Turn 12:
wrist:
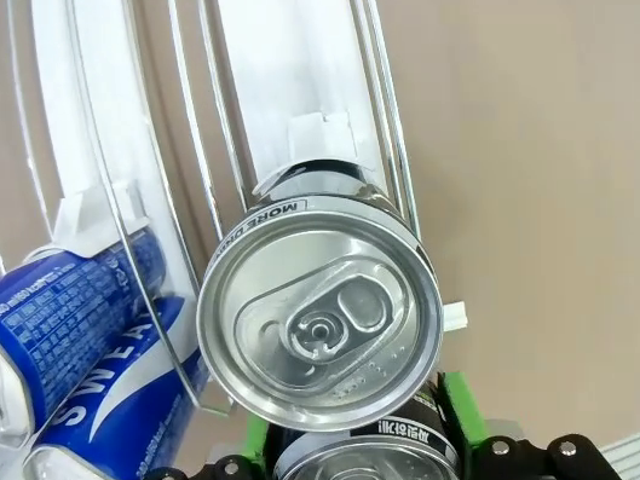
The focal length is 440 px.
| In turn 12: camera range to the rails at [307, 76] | 21.4 centimeters |
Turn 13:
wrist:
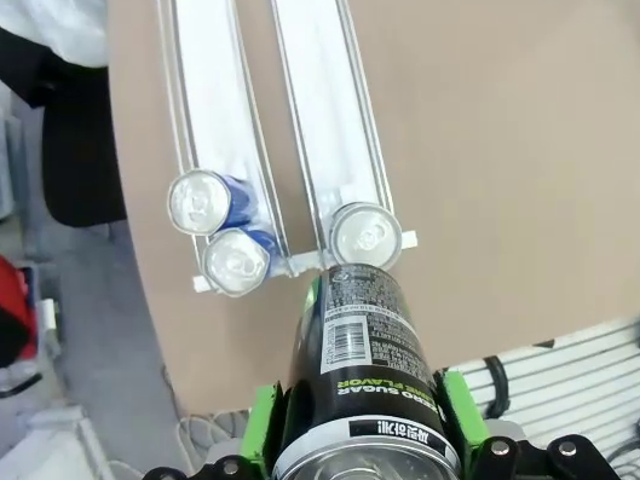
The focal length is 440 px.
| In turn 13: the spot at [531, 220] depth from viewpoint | 47.1 centimeters |
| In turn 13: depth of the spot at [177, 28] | 45.7 centimeters |
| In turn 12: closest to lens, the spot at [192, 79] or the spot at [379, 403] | the spot at [379, 403] |
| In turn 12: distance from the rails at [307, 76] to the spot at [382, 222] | 14.9 centimeters |
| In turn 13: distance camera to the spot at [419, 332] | 48.4 centimeters |
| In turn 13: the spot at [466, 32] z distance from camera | 45.5 centimeters |
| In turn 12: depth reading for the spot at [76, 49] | 20.9 centimeters |
